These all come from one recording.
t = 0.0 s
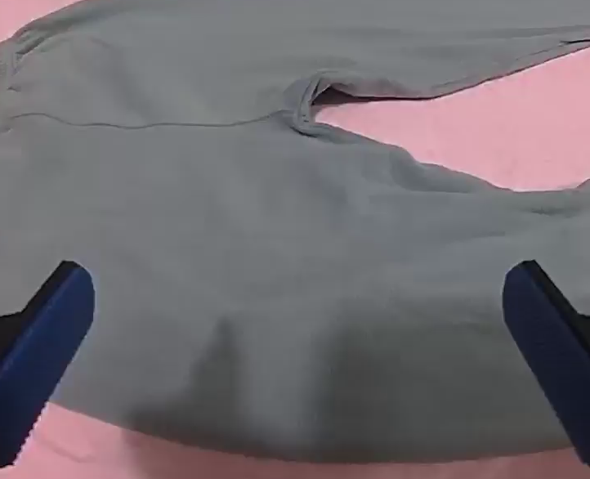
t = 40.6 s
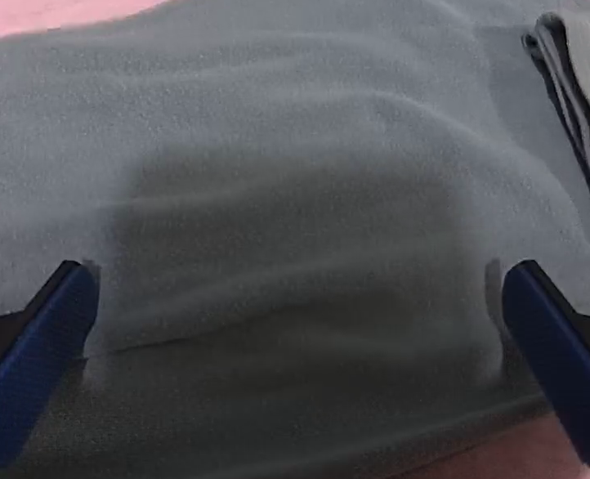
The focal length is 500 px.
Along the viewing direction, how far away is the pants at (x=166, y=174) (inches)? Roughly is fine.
5 inches

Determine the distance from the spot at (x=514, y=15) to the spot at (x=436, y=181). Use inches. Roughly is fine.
4 inches

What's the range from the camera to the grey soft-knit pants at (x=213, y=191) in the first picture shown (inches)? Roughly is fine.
10 inches

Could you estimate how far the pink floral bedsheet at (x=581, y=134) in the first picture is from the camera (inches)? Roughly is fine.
10 inches

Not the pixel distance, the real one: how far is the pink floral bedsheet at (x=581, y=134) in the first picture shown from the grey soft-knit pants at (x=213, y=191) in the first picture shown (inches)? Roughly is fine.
9 inches

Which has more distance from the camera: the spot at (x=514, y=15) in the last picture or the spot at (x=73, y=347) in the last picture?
The spot at (x=514, y=15) in the last picture

